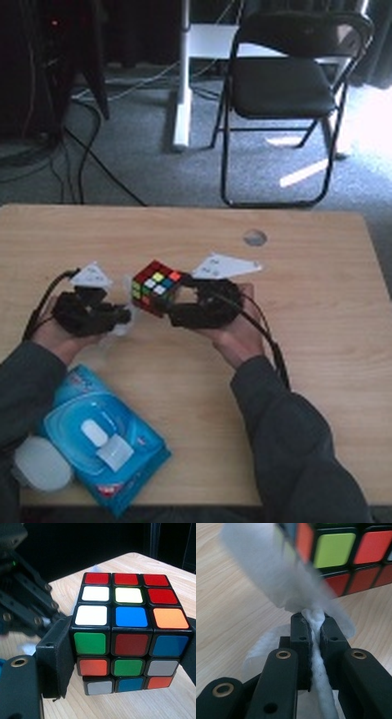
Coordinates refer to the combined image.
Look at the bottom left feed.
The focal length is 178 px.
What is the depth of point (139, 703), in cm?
20.2
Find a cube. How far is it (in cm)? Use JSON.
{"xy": [128, 624], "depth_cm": 7.4}
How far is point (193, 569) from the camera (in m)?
1.409
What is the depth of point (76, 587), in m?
0.420
